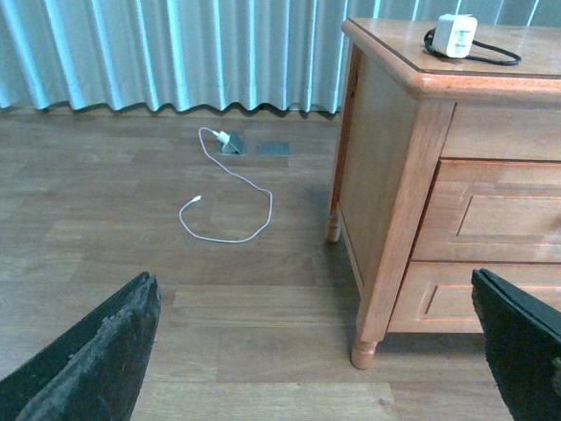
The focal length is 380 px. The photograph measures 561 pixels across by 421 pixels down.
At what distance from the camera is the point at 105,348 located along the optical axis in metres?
0.07

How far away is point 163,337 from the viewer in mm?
731

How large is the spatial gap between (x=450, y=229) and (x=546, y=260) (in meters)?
0.16

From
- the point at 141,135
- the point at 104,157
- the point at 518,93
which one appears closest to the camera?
the point at 518,93

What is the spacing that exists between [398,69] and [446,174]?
0.13 meters

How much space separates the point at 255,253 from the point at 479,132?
63.6 centimetres

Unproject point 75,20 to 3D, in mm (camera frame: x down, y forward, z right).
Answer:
(-789, 1561, -853)

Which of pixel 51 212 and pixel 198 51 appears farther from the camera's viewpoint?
pixel 198 51

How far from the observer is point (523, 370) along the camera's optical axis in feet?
0.27

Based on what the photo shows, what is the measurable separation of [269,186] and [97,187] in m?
0.56

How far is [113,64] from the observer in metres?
1.67

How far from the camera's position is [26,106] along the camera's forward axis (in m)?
1.79

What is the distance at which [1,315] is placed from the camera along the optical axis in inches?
29.97

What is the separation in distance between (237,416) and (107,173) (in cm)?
98.6

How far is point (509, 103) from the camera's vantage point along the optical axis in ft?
1.27

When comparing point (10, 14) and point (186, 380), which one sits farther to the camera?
point (10, 14)

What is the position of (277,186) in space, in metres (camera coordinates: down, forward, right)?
(-0.078, 1.253, -0.010)

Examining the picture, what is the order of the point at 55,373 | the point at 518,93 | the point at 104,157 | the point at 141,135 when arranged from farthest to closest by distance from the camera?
1. the point at 141,135
2. the point at 104,157
3. the point at 518,93
4. the point at 55,373

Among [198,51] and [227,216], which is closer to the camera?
[227,216]

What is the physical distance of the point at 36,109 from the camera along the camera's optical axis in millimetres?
1818

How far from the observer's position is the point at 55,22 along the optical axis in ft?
5.03

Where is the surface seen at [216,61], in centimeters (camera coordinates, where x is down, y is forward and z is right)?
(-65.4, 167.7, -28.3)

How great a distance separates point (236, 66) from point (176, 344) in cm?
135.7
